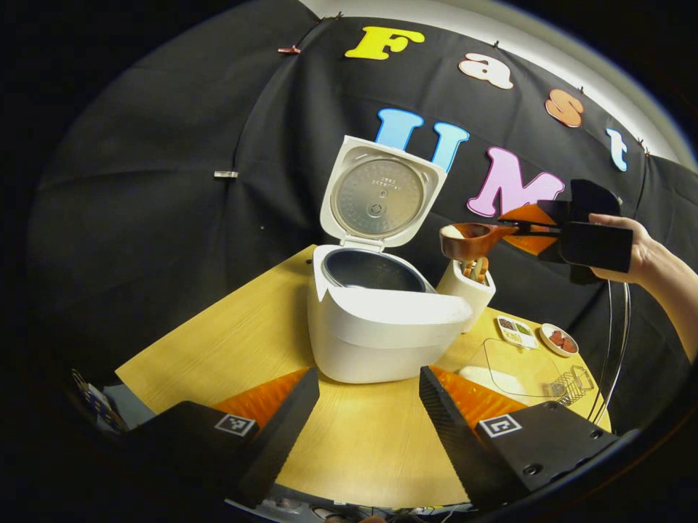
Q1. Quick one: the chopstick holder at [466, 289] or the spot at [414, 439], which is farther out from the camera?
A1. the chopstick holder at [466, 289]

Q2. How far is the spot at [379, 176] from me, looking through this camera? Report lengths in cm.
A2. 42.8 centimetres

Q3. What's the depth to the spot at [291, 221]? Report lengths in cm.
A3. 84.5 centimetres

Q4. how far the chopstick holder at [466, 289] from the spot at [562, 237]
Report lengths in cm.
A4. 32.7 centimetres

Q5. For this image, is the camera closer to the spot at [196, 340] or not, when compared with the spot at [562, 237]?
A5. no

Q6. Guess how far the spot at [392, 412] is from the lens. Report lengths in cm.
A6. 29.0 centimetres

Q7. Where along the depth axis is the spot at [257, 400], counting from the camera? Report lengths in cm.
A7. 9.6 centimetres

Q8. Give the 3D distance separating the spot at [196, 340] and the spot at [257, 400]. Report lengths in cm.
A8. 32.4 centimetres

